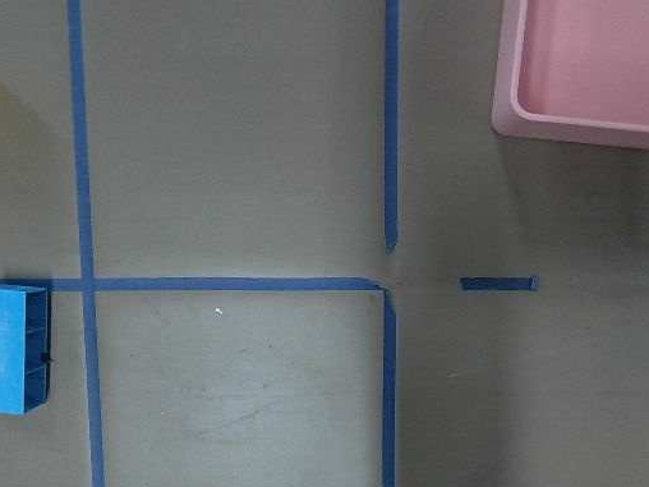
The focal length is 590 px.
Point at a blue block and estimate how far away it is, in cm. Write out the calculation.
Location: (4, 349)
Opposite edges: (3, 284), (3, 413)
Span in pixels = 413 − 284 = 129 px
Real span ≈ 9.9 cm
Depth = focal length × real span / span in pixels = 590 × 9.9 / 129 = 45.3 cm
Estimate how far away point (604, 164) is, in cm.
46.1
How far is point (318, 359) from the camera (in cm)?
47.9
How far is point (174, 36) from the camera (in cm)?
44.9
